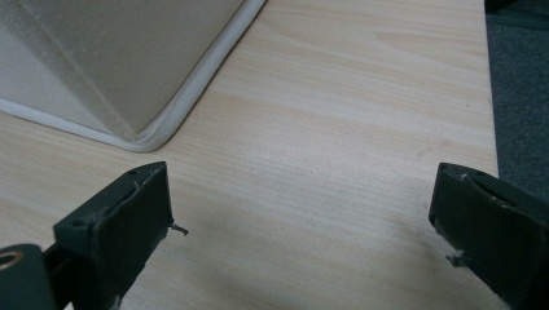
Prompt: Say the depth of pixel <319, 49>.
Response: 157 millimetres

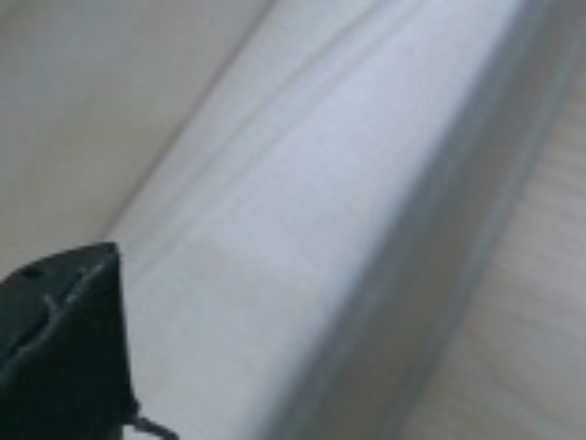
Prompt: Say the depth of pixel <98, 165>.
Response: 253 millimetres

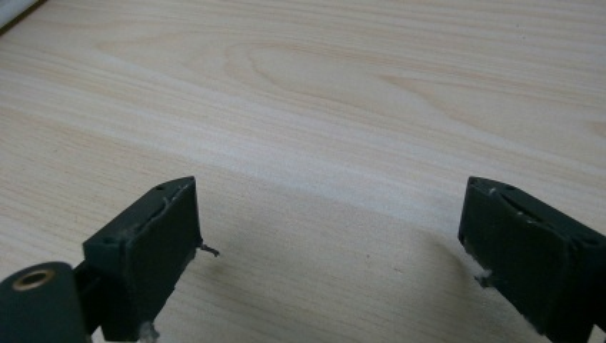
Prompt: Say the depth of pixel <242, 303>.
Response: 98 millimetres

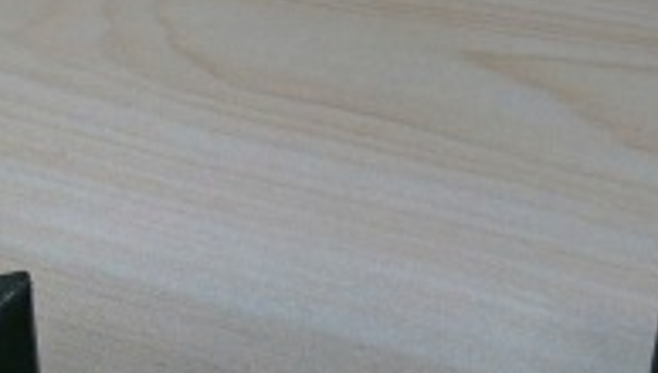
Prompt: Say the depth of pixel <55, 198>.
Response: 137 millimetres

